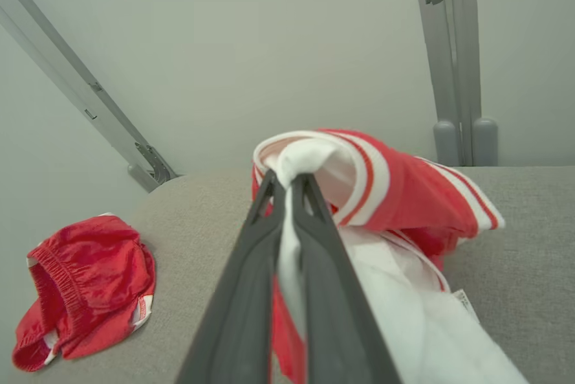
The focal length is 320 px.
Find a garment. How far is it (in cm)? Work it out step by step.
Position in the image: (91, 264)
Edges: (57, 232), (96, 351)
Apparent span = sqrt((96 - 57)^2 + (351 - 232)^2) = 125 px
Real span: about 15.1 cm
Distance from the camera = focal length * real span / apparent span = 320 * 15.1 / 125 = 38.7 cm
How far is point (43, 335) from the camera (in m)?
0.39
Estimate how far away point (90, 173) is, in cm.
99.9
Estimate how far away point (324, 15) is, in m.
0.57
